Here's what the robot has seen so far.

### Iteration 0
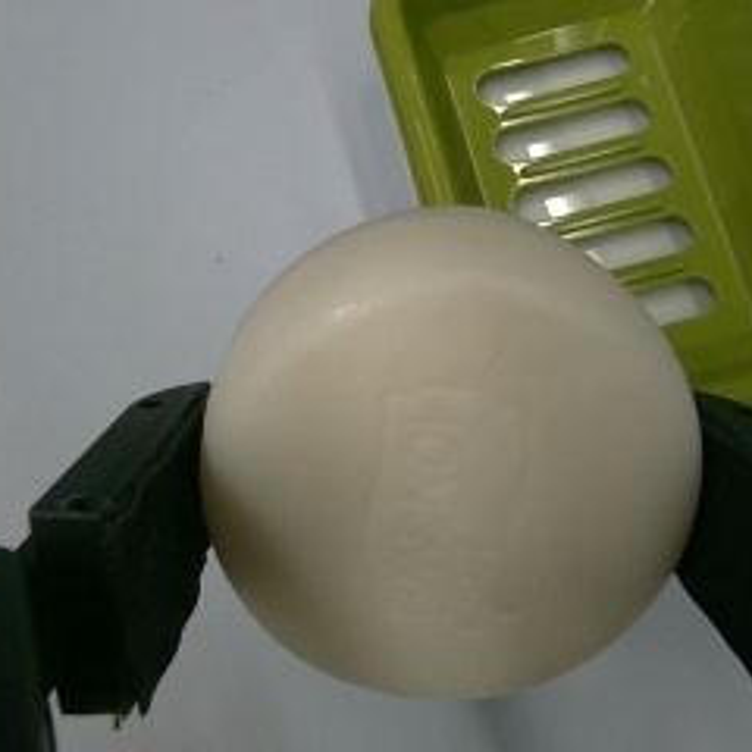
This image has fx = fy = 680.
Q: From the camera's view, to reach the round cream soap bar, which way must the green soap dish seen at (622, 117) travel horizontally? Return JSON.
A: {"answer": "left"}
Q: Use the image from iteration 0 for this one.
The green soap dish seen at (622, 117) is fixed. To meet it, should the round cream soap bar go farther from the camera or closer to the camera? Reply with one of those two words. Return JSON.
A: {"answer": "farther"}

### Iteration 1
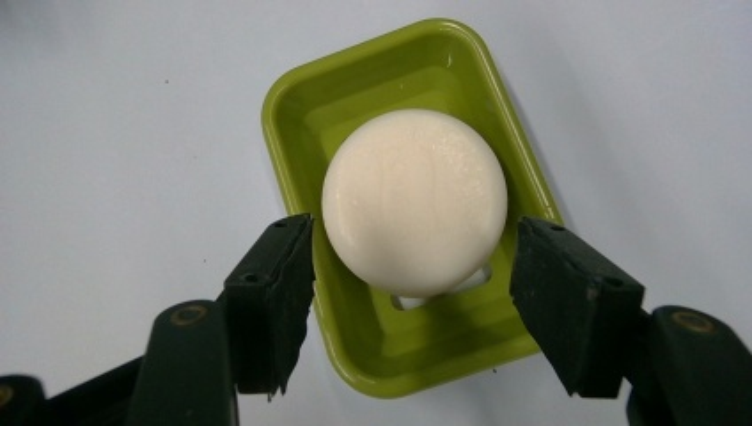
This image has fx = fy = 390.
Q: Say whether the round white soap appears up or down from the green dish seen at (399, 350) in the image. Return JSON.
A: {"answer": "up"}

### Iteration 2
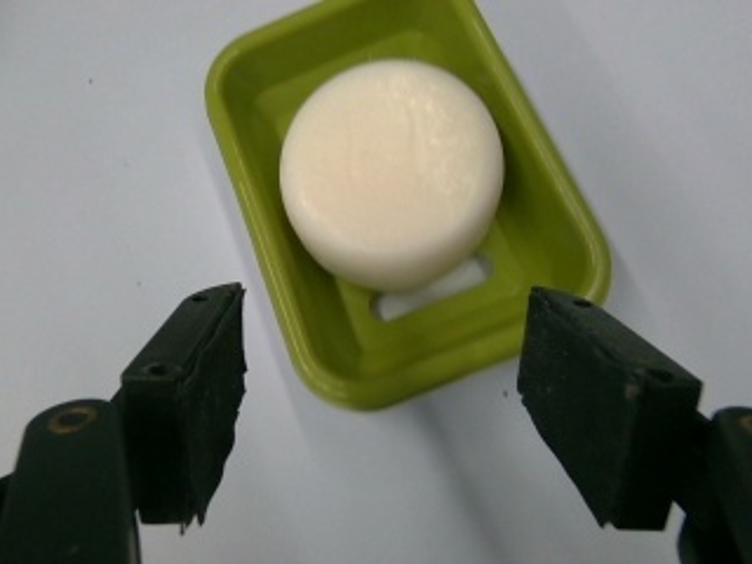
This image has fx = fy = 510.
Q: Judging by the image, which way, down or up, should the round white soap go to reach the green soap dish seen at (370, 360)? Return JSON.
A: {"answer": "down"}
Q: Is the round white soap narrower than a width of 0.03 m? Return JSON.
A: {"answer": false}
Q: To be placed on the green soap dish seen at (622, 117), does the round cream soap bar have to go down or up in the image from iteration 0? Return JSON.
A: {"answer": "up"}
